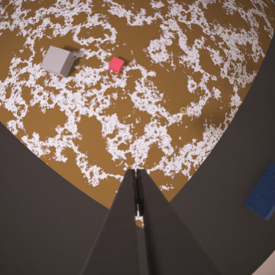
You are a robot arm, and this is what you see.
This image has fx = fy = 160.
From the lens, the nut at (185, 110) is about 31.5 cm away.
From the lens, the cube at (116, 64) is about 26.5 cm away.
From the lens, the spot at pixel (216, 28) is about 30.6 cm away.
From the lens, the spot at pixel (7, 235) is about 112.8 cm away.
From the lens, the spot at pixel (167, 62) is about 30.0 cm away.
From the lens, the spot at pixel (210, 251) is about 155.5 cm away.
